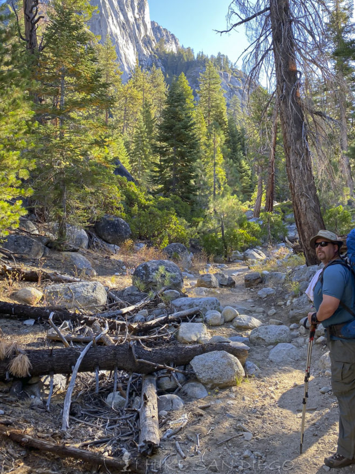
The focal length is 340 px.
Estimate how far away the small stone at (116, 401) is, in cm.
386.7
